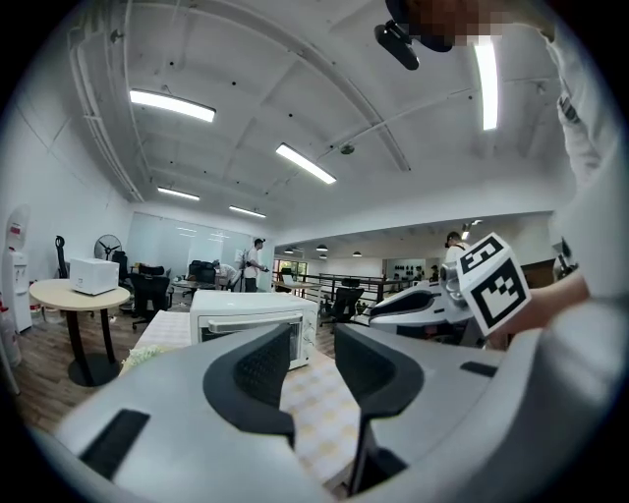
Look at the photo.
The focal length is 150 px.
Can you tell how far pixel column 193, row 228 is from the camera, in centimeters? Maybe 416.3 cm.
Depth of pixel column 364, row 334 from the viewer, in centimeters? 8.9 cm from the camera.
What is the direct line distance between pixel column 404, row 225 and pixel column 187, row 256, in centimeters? Close to 613.3 cm.
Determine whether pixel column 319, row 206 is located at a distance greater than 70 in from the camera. Yes.
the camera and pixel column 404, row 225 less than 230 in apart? Yes.
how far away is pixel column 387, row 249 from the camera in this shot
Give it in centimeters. 469.1 cm, roughly.
